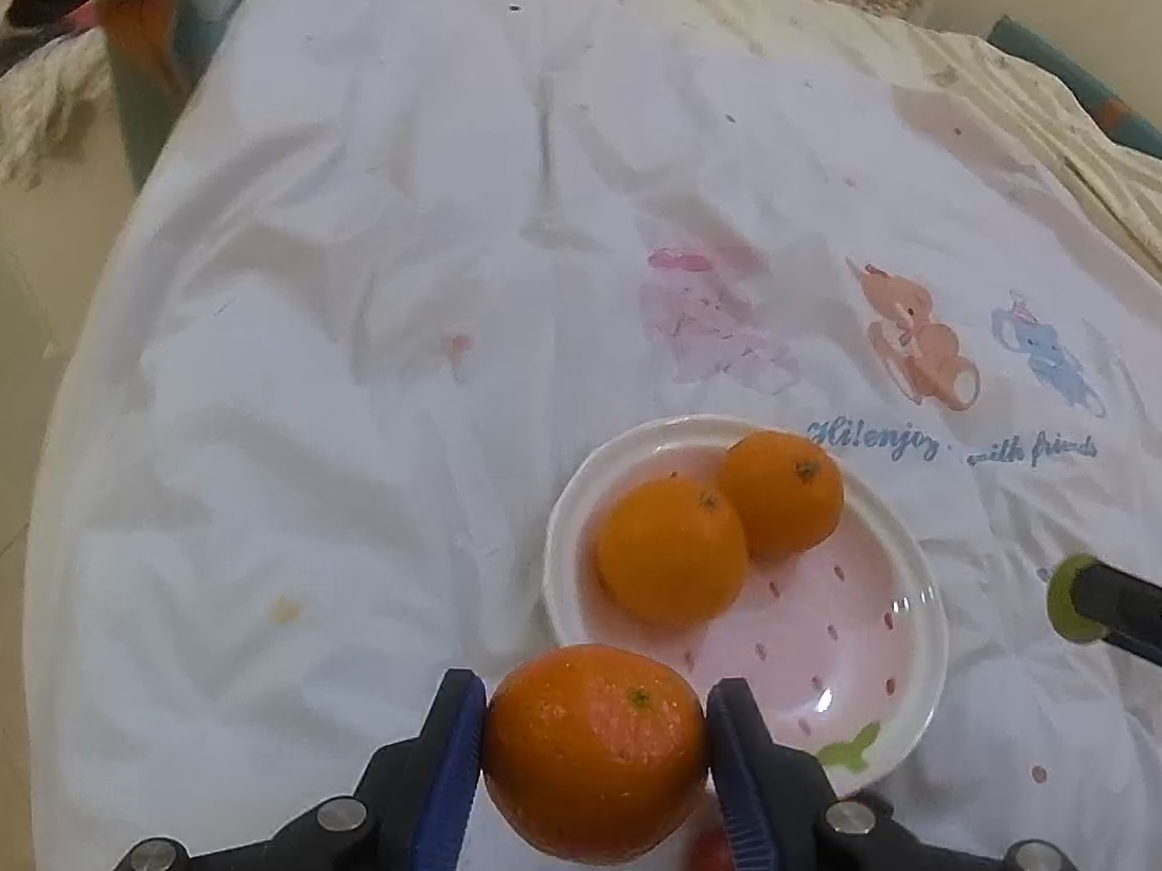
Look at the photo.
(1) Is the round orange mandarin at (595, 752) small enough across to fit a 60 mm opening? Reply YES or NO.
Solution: YES
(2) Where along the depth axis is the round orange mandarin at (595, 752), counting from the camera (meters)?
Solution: about 0.10 m
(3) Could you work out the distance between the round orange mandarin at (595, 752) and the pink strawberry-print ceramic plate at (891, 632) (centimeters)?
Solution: about 25 cm
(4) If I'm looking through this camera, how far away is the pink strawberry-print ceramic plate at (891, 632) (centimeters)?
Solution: about 30 cm
